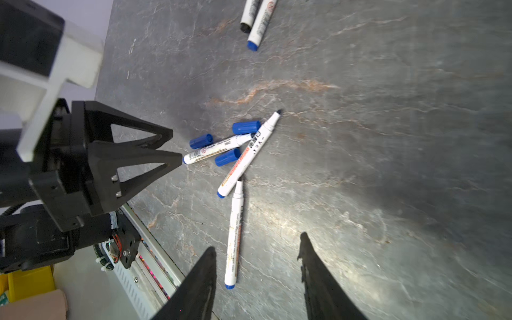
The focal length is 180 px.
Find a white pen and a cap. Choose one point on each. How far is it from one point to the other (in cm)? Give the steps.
White pen: at (237, 203), depth ≈ 21.3 cm
Cap: at (205, 140), depth ≈ 24.6 cm
Difference in the image plane ≈ 8.7 cm
Depth difference = 24.6 - 21.3 = 3.3 cm
Distance = √(difference in the image plane² + depth difference²) = √(8.7² + 3.3²) = 9.3 cm
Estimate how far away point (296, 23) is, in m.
0.196
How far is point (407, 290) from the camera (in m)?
0.141
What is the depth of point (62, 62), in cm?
11.1
